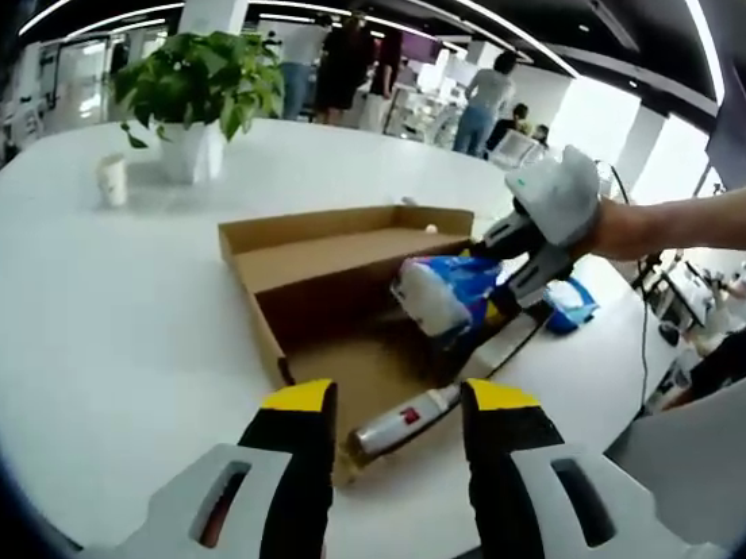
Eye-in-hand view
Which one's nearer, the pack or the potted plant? the pack
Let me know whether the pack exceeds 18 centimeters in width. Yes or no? no
